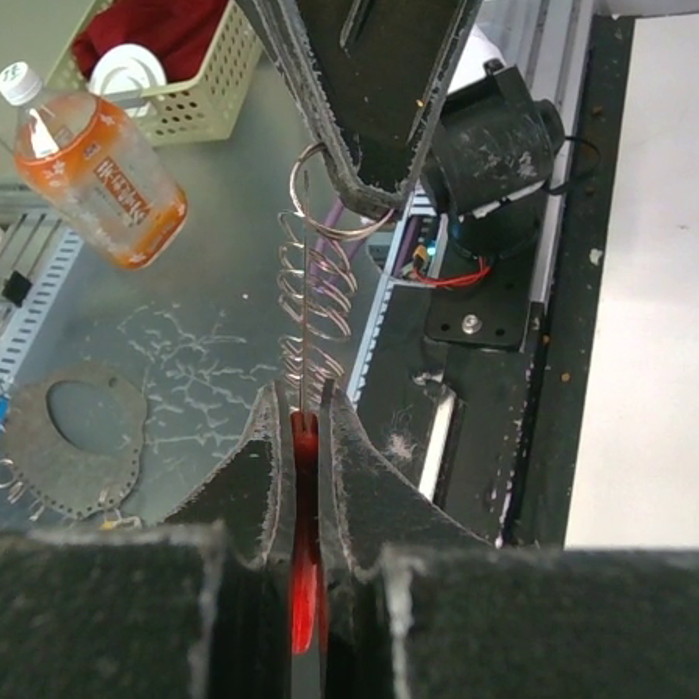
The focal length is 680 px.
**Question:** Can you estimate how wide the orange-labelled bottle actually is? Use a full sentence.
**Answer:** Edge to edge, the orange-labelled bottle spans 3.7 inches.

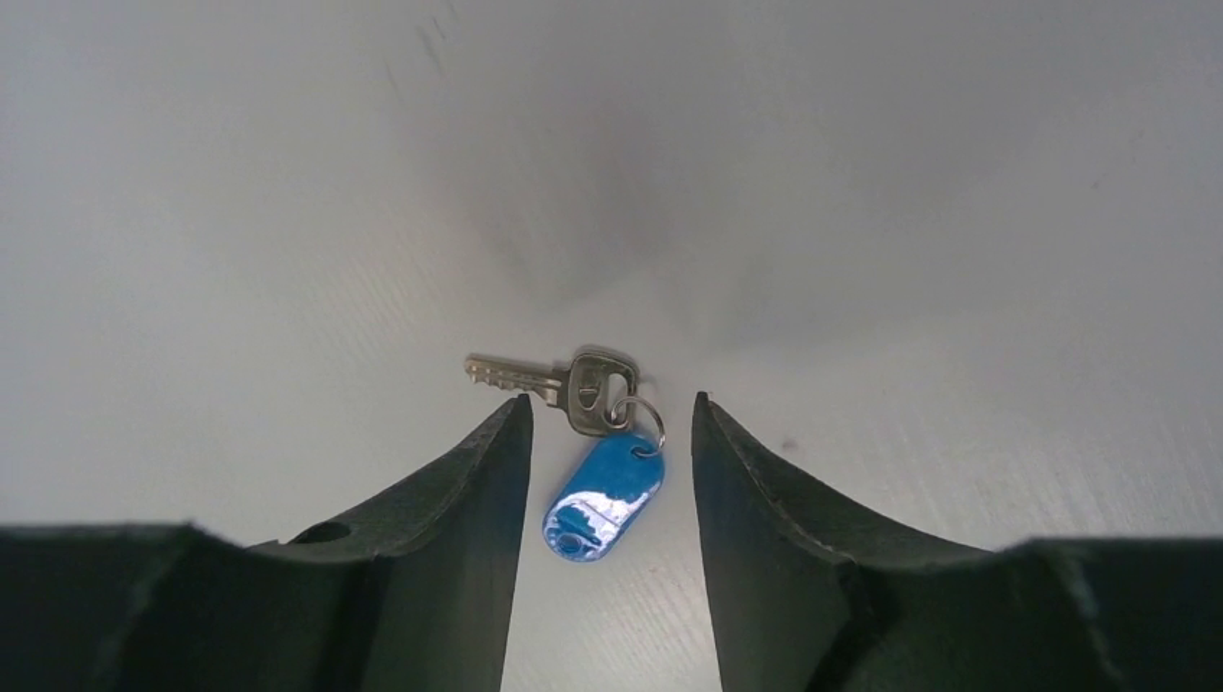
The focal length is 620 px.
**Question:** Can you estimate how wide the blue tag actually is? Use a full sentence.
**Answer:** Edge to edge, the blue tag spans 0.9 inches.

